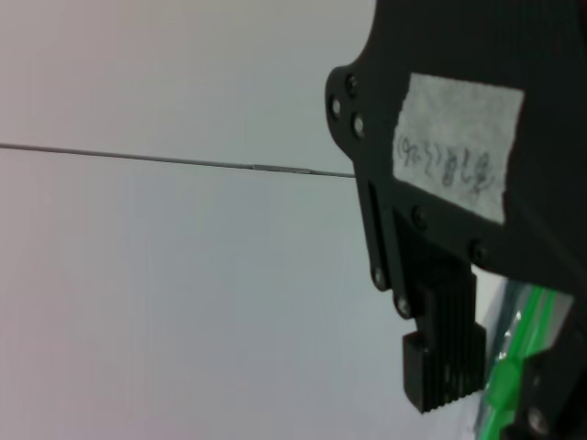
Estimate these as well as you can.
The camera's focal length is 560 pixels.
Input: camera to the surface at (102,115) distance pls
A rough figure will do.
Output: approximately 43 cm
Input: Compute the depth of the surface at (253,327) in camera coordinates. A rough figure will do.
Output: approximately 41 cm
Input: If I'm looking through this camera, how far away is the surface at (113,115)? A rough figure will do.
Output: approximately 43 cm
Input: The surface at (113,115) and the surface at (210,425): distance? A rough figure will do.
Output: approximately 24 cm
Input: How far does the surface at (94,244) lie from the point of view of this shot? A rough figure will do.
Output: approximately 41 cm
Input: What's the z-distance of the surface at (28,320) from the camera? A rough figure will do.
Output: approximately 39 cm
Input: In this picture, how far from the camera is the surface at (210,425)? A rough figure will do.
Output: approximately 39 cm
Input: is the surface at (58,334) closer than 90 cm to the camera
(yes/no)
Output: yes
